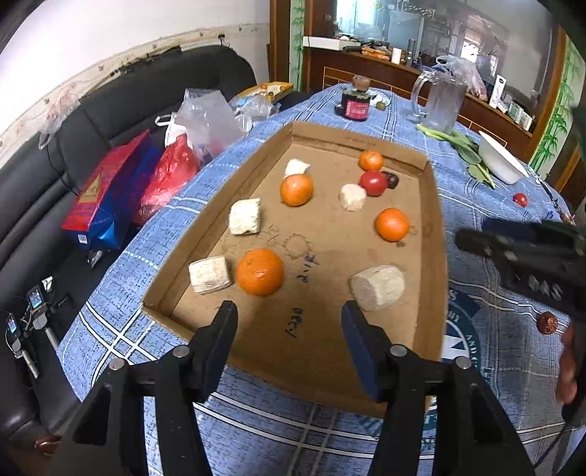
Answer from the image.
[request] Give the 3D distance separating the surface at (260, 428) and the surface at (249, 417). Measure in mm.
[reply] 11
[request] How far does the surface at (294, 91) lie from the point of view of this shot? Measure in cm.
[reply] 109.1
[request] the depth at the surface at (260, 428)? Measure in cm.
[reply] 11.5
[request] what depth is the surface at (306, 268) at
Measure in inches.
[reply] 7.6
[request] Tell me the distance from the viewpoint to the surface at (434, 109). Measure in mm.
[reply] 374
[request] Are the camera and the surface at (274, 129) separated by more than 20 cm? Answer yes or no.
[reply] yes
